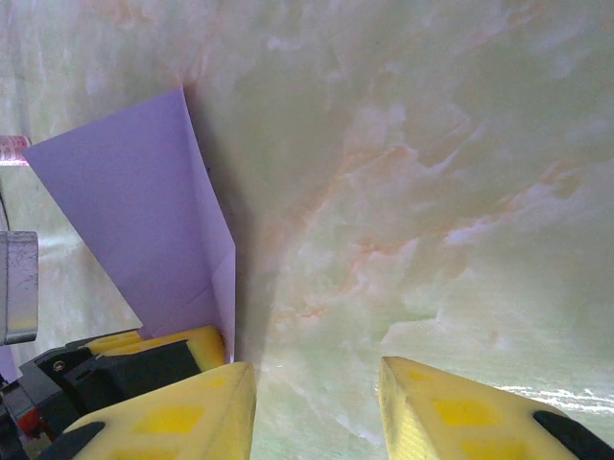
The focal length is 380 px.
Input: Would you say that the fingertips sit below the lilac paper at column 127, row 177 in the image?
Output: yes
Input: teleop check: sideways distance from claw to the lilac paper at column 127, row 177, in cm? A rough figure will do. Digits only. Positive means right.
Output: -9
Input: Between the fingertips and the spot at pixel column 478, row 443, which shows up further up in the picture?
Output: the fingertips
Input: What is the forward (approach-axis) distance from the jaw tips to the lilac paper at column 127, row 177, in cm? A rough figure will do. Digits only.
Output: 11
